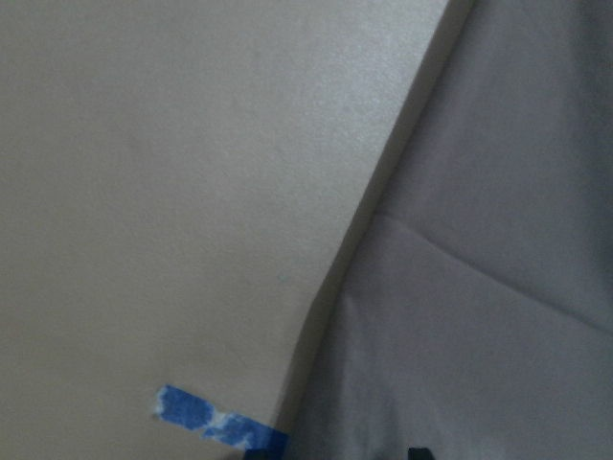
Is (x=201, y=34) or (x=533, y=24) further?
(x=533, y=24)

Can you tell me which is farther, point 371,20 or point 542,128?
point 542,128

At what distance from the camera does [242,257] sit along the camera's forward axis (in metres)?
0.151

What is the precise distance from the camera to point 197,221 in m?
0.144

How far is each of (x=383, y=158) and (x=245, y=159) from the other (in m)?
0.058

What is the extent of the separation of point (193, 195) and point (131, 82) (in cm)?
3.8

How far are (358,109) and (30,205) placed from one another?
0.377ft

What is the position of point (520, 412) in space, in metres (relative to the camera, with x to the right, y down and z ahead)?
(0.104, 0.088, 0.217)

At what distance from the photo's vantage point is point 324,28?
6.45 inches

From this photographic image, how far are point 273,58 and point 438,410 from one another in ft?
0.519

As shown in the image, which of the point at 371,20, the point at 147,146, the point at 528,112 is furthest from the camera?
the point at 528,112

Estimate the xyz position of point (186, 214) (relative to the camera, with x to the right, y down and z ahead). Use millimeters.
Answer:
(-39, -6, 142)

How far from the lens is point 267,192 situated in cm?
15.5

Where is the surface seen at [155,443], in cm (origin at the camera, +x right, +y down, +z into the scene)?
(-4.7, 6.6, 14.0)

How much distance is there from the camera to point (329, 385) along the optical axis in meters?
0.165

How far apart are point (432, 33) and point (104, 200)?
0.146 metres

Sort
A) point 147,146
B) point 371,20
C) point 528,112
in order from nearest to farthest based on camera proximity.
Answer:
point 147,146, point 371,20, point 528,112

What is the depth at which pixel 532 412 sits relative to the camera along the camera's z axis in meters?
0.221

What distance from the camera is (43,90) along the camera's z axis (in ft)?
0.407

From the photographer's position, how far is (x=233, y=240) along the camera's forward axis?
0.150m

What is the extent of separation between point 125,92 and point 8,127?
33 mm

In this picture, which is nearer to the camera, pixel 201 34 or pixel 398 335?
pixel 201 34

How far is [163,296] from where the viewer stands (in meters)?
0.140
